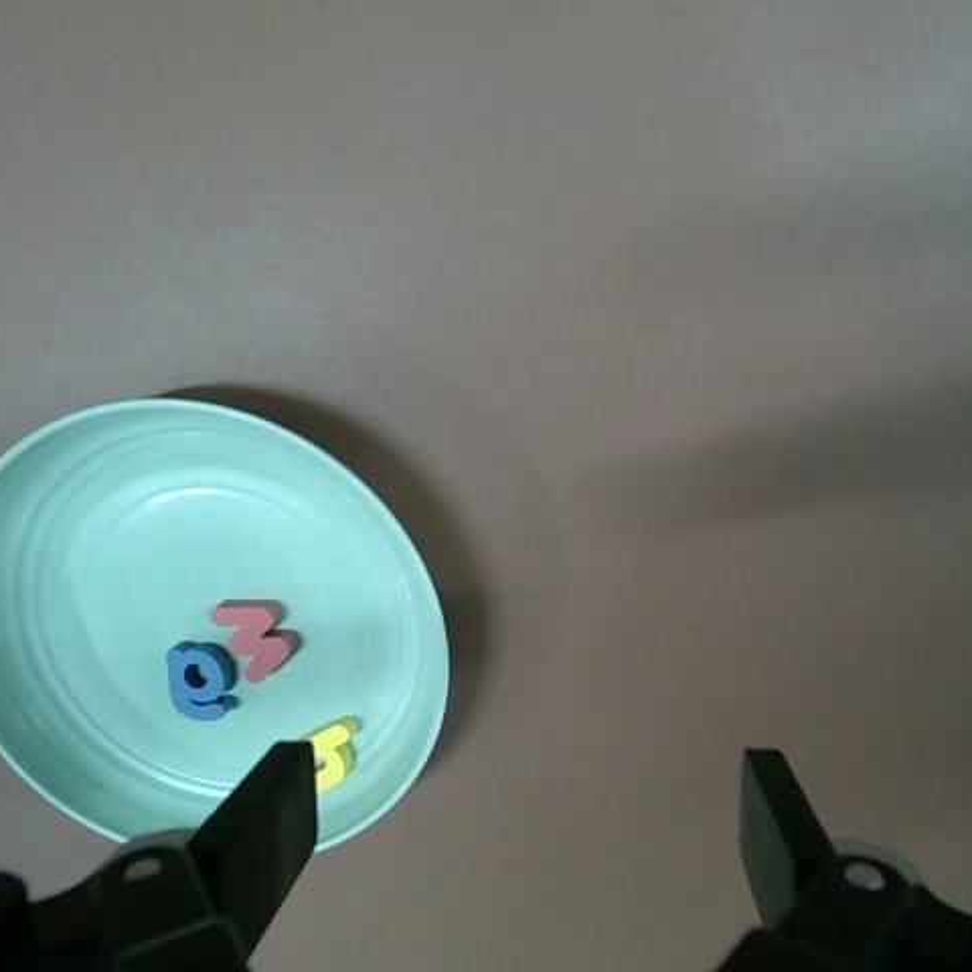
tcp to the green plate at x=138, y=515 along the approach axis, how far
152 millimeters.
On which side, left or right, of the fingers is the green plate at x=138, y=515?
Left.
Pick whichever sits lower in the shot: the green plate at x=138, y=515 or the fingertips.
The fingertips.
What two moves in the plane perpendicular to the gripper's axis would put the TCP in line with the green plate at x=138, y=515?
Left by 167 millimeters, up by 41 millimeters.
